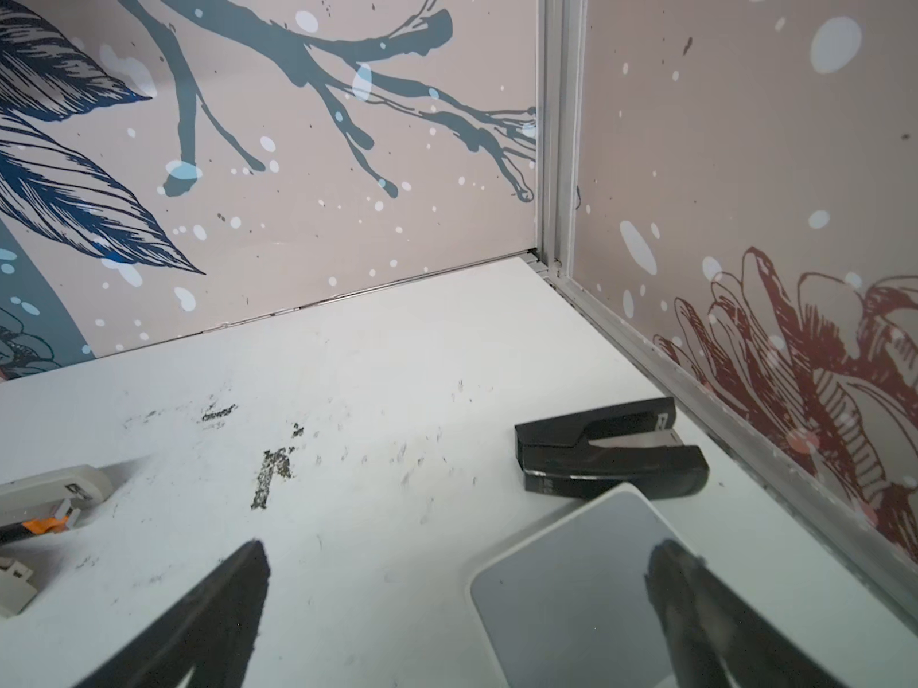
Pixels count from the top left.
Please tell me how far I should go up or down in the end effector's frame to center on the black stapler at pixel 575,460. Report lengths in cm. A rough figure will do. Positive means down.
7
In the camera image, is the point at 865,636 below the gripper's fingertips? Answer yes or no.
Yes.
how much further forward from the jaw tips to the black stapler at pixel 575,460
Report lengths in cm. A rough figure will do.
11
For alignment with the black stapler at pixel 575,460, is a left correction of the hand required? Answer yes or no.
No.
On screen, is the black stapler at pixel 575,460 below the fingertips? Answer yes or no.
No.
